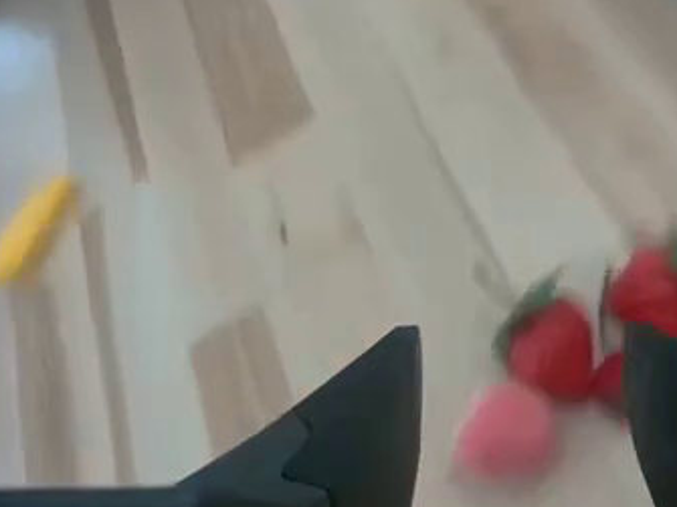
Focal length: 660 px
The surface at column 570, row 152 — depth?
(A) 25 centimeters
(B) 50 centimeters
(A) 25 centimeters
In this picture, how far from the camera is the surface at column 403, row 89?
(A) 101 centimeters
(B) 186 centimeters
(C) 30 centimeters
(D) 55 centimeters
(C) 30 centimeters
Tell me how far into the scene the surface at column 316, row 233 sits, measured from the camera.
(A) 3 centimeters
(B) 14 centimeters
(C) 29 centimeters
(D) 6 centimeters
(C) 29 centimeters
